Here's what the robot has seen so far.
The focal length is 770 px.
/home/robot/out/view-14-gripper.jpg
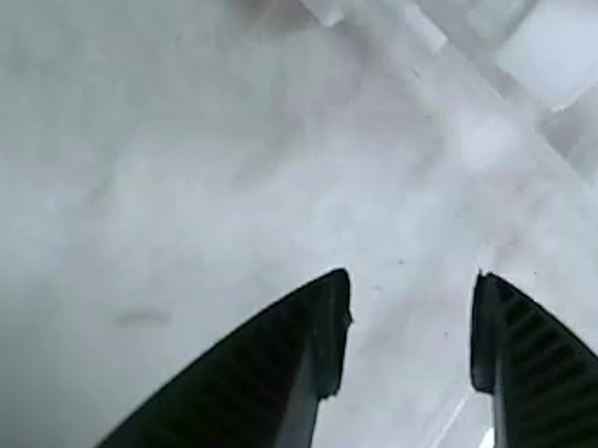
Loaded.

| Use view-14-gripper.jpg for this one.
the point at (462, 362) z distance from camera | 175 mm |
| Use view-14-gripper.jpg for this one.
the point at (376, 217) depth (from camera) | 171 mm |
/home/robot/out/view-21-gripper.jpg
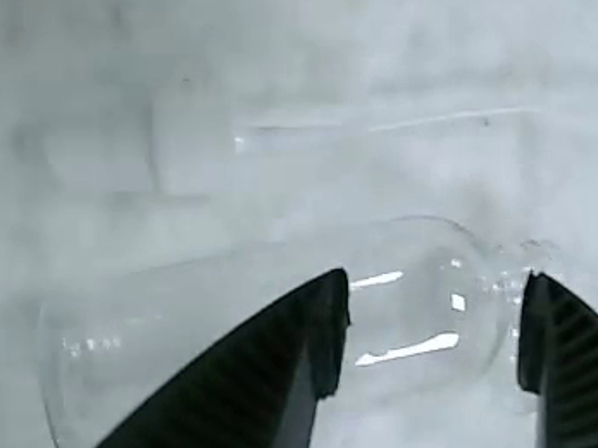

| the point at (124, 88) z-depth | 192 mm |
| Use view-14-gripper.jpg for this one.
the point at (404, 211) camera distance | 171 mm |
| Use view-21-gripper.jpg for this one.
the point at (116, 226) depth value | 196 mm |
